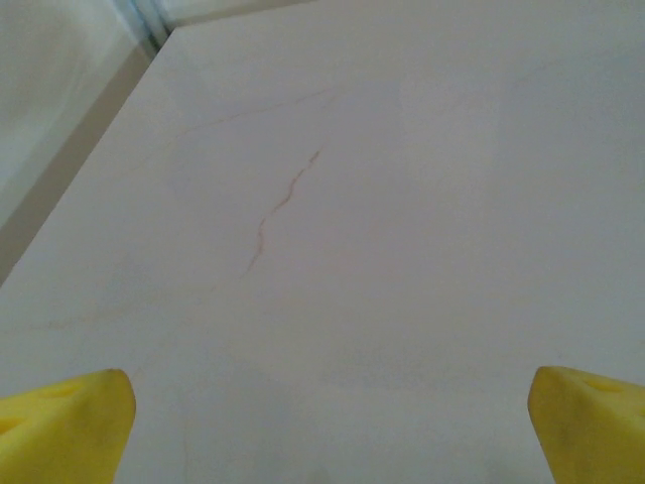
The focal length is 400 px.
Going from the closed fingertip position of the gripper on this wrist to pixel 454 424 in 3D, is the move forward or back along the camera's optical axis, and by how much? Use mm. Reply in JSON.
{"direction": "forward", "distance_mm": 56}

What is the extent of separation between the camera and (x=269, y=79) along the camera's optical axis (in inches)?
12.89

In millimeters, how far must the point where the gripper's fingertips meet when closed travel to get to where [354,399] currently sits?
78

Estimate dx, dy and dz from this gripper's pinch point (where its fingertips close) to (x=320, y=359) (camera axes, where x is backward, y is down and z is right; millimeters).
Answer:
(-84, 18, -2)

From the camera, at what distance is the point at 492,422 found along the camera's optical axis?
0.146 meters

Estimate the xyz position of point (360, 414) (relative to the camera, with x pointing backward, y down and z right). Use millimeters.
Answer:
(-160, 70, 15)

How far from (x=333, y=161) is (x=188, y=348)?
0.137 m

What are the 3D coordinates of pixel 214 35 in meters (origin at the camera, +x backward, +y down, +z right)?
(-0.405, -0.212, -0.112)

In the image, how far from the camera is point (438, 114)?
9.90 inches

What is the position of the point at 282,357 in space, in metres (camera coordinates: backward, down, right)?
(-0.183, 0.054, -0.019)

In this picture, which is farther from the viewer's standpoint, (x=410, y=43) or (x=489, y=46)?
(x=410, y=43)

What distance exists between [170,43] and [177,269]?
12.15 inches

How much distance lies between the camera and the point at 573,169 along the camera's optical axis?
0.661 feet

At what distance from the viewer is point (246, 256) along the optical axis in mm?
223

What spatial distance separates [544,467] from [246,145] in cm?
24.5

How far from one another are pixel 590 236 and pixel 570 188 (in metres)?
0.030

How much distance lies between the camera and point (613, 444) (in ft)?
0.219

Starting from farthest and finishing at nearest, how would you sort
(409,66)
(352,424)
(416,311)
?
(409,66), (416,311), (352,424)

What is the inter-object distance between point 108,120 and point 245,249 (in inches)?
10.02

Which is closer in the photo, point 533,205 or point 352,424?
point 352,424

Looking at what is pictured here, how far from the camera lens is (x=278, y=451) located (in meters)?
0.160

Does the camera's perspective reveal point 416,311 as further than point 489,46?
No

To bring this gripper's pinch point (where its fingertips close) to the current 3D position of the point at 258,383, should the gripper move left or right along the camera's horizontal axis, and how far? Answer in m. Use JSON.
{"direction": "left", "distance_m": 0.031}

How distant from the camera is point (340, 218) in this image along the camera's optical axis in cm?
22.2

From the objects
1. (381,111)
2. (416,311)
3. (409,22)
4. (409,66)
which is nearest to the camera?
(416,311)

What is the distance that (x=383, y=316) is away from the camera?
182mm

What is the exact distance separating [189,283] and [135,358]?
47 mm
